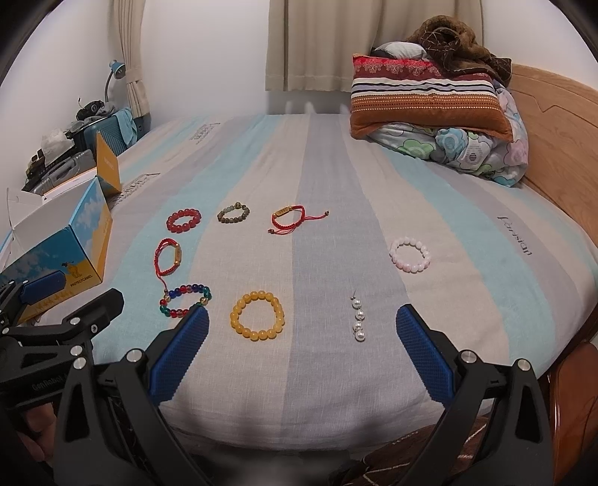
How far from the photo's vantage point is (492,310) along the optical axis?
0.244 m

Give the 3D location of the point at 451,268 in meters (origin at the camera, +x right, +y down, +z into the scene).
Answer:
(0.231, 0.039, 0.311)

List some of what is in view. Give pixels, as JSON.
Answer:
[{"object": "yellow bracelet", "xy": [257, 316]}, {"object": "pink bracelet", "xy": [410, 255]}, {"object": "pearl string", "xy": [358, 319]}]

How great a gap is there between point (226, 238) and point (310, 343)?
217 mm

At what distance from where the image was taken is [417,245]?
0.348m

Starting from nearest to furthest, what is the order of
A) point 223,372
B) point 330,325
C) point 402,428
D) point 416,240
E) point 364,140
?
point 402,428 → point 223,372 → point 330,325 → point 416,240 → point 364,140

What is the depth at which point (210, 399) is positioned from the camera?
6.95 inches

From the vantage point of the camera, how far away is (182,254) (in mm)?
327

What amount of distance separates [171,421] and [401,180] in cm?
67.4

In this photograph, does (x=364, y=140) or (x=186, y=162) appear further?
(x=364, y=140)

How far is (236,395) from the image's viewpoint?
0.183 m

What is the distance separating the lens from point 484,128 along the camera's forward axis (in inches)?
21.91

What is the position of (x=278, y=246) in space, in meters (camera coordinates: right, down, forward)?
(-0.041, 0.004, 0.346)

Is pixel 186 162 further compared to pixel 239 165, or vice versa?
pixel 186 162

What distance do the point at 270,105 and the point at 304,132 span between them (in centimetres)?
43.8

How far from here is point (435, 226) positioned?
0.397 m

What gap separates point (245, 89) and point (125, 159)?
754 millimetres

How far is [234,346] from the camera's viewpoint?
0.224 meters
